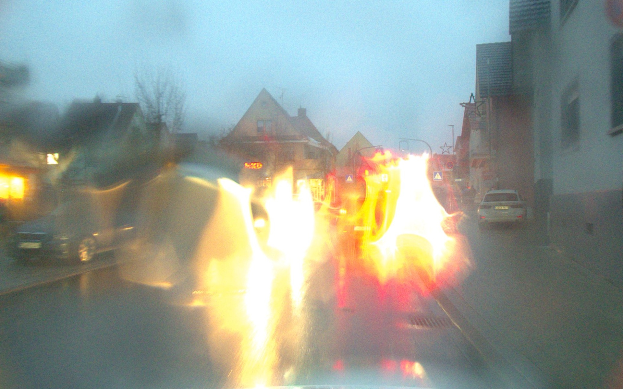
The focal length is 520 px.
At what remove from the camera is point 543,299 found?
709 cm

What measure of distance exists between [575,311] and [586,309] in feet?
0.63

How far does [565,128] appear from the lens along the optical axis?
1194 cm

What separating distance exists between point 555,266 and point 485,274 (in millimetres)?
1453

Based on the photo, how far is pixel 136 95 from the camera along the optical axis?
16814 mm

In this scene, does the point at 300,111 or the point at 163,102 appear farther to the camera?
the point at 300,111

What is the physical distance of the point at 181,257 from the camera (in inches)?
741

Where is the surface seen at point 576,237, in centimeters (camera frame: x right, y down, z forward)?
(518, 88, 1043)

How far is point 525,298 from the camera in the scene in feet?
23.9

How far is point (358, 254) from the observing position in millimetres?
15670

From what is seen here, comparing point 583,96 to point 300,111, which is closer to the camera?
point 583,96

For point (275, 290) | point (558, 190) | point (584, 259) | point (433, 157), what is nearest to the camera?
point (275, 290)

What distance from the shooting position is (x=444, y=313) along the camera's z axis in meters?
6.72

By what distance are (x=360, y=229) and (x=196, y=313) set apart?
9.33 meters

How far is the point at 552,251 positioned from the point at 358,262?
5.53 metres

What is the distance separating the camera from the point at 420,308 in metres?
7.13

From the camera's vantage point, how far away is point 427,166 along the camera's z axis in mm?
45546

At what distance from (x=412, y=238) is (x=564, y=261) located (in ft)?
25.2

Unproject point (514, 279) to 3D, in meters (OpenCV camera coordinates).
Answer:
(3.27, 1.40, 8.67)

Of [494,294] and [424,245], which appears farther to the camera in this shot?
[424,245]

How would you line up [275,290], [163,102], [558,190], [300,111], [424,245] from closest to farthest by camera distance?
[275,290], [558,190], [424,245], [163,102], [300,111]

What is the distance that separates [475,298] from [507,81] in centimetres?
2677

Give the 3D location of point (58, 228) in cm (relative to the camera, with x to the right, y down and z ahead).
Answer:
(-554, 76, 1124)
